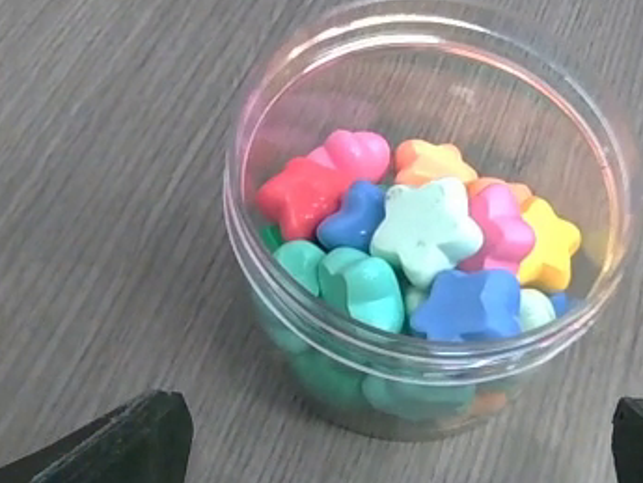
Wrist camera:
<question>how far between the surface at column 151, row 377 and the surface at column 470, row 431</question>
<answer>Around 7.9 centimeters.</answer>
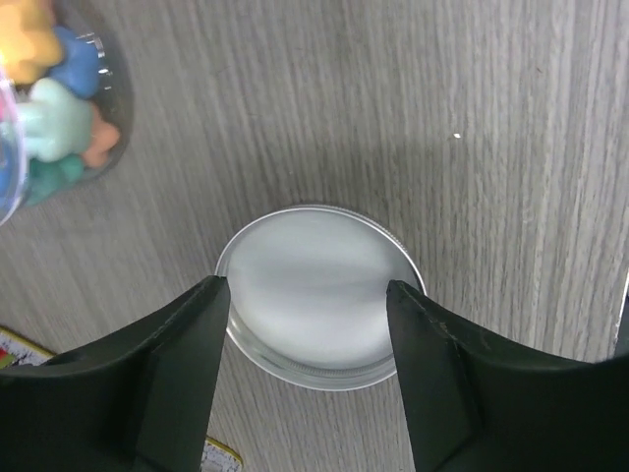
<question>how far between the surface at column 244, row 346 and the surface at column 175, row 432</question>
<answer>Around 8.6 centimeters.</answer>
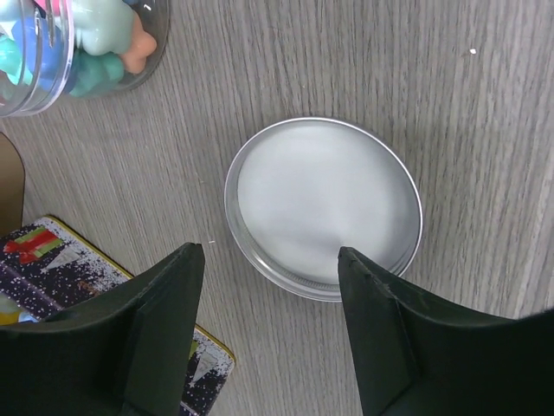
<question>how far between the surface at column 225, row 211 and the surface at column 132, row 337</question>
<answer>Around 10.3 centimeters.</answer>
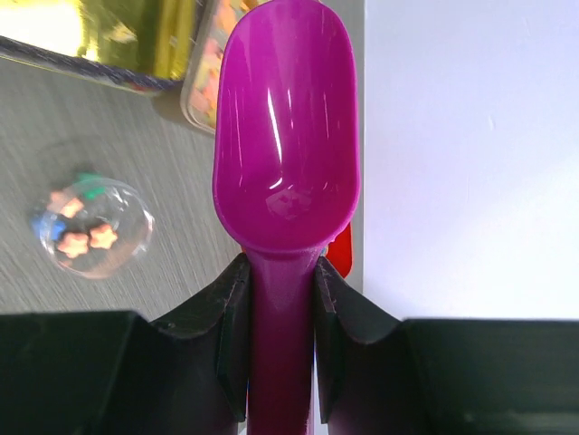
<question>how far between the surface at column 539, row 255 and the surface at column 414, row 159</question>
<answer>Around 24.3 centimeters.</answer>
